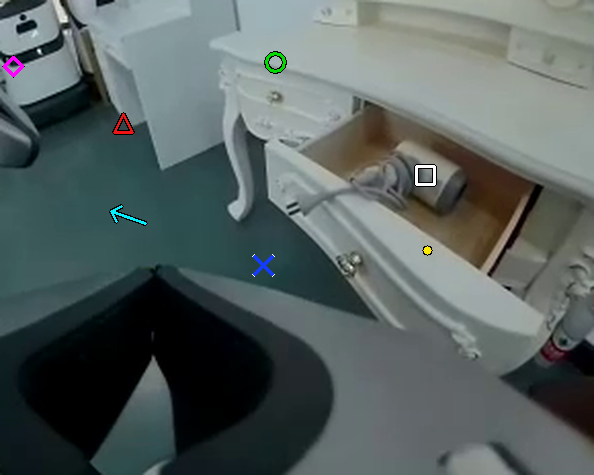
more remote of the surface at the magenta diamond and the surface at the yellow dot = the surface at the magenta diamond
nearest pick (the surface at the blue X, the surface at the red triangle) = the surface at the blue X
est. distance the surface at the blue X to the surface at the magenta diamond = 2293 millimetres
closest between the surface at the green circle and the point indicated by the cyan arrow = the surface at the green circle
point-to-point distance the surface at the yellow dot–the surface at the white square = 186 millimetres
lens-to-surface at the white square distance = 498 millimetres
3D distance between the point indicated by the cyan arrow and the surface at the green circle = 1136 millimetres
